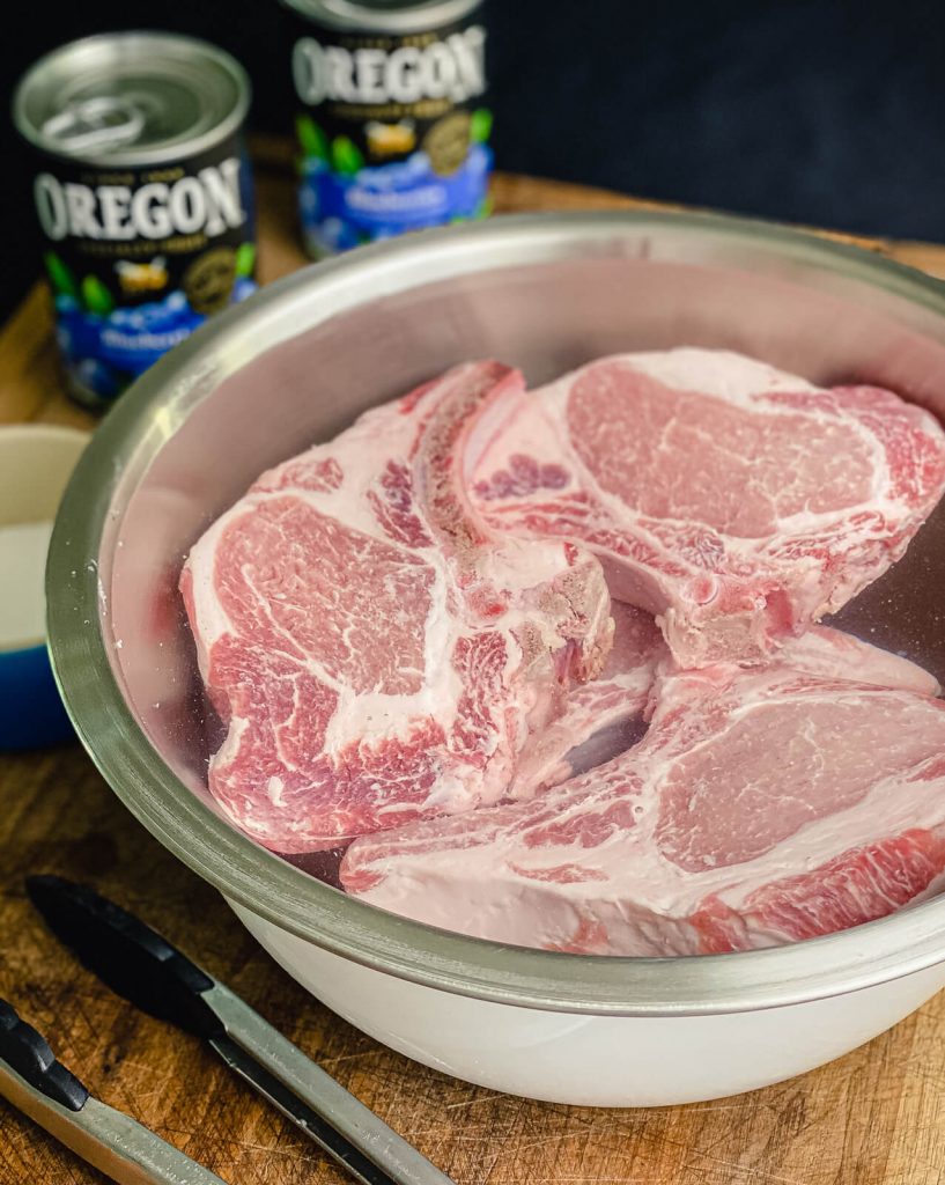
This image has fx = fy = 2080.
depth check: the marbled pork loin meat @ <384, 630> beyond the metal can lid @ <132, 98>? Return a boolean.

False

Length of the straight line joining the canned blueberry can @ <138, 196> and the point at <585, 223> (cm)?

14.0

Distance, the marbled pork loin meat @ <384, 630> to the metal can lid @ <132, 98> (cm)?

23.1

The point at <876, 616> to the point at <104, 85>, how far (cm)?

31.1

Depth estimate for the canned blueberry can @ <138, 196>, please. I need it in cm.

64.7

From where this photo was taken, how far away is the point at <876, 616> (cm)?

57.2

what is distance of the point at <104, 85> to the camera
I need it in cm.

68.5

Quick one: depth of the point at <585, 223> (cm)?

62.5

